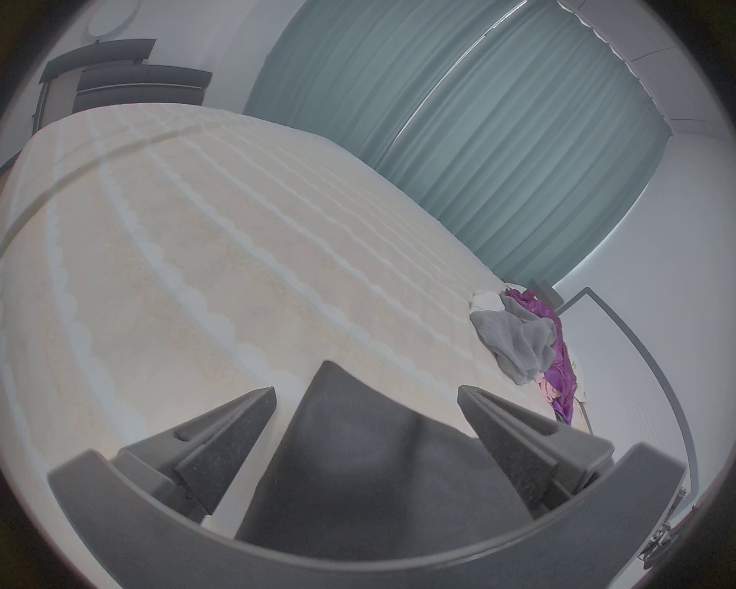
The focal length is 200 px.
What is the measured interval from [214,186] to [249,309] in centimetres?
18.3

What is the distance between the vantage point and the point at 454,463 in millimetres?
106

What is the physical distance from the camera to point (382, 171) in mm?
1328

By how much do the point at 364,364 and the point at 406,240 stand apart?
350mm

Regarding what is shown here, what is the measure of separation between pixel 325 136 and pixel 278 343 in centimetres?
176.2

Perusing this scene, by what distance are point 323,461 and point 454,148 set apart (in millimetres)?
1602

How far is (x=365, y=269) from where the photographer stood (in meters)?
0.252

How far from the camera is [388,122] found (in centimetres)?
113.4

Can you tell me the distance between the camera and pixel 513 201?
1123 millimetres

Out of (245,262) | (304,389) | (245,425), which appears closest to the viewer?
(245,425)

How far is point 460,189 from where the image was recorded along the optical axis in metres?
1.222

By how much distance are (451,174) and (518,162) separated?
491 mm

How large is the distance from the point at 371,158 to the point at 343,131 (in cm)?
32.1

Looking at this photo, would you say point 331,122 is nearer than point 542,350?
No

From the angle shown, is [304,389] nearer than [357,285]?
Yes

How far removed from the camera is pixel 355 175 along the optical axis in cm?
62.7

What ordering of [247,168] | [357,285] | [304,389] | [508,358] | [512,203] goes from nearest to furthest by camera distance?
[304,389], [357,285], [247,168], [508,358], [512,203]

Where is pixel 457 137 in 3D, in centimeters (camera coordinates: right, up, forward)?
(60.9, 105.9, 105.1)

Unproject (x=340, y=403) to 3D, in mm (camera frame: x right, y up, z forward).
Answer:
(-16, -64, 108)

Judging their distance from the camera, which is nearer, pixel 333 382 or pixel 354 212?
pixel 333 382

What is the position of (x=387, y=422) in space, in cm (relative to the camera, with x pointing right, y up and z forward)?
(1.3, -8.0, 11.1)

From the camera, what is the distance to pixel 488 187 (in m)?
1.147

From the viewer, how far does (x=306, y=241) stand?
219 millimetres
